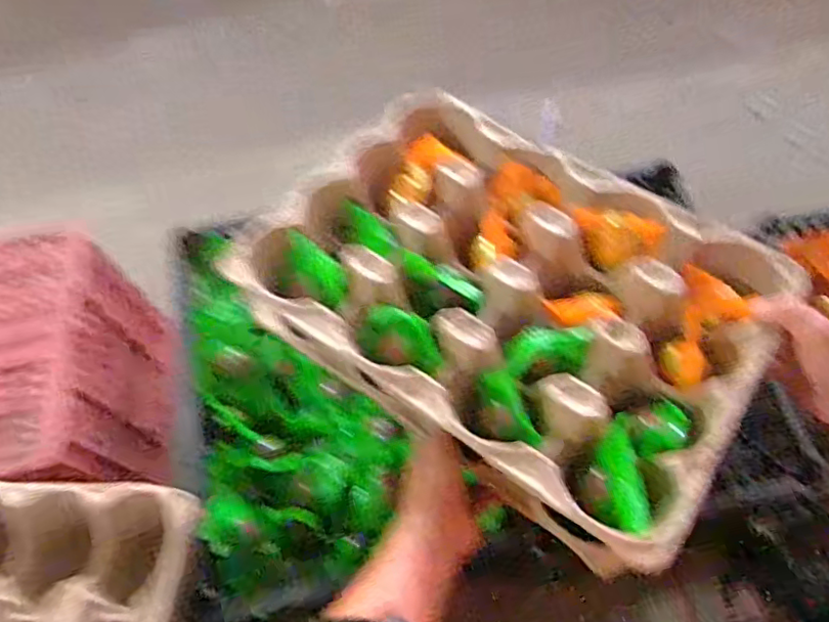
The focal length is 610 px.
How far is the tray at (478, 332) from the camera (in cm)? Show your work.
Edge pixels: (240, 233), (678, 554)
True size ≈ 44.4 cm
Size in the image = √((678 − 240)² + (554 − 233)²) = 543 px
Depth = focal length × true size / size in the image = 610 × 44.4 / 543 = 49.9 cm
